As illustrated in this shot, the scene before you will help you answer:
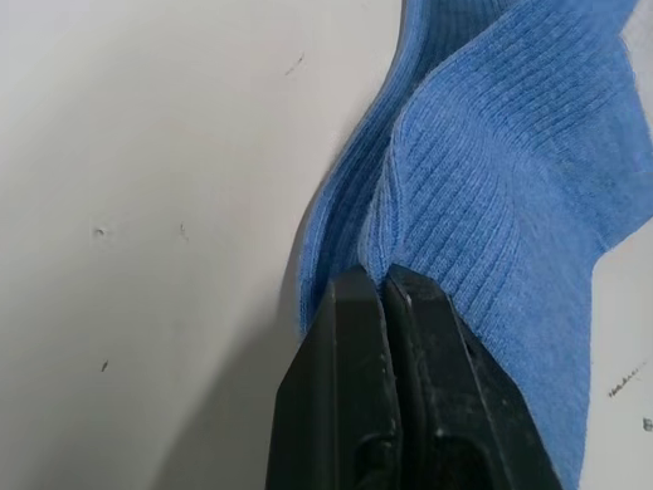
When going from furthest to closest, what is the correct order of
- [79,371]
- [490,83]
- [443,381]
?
[490,83] → [79,371] → [443,381]

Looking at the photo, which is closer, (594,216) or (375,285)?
(375,285)

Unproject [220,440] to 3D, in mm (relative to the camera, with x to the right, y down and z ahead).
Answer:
(-21, 38, 97)

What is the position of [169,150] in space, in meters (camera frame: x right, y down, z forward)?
(-0.039, -0.023, 0.121)

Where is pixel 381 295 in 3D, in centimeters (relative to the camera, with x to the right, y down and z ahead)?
(0.9, 0.9, 8.6)

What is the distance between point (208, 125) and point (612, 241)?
0.12 m

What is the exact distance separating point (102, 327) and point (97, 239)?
20 millimetres

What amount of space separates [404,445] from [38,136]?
10.4 centimetres

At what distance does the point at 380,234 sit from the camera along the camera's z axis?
0.323 ft

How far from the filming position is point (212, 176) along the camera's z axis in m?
0.12

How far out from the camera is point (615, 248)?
0.16m

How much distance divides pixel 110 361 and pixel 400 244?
2.45 inches

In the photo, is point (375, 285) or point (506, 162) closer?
point (375, 285)

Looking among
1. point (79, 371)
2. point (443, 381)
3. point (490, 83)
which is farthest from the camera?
point (490, 83)

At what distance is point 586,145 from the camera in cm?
13.4

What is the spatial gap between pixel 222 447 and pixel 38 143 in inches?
3.09

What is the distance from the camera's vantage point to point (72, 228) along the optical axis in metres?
0.11

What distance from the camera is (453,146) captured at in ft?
0.38

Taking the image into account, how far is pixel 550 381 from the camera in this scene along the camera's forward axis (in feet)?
0.36

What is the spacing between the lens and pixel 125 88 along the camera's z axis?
0.12 metres

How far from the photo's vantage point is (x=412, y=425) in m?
0.06
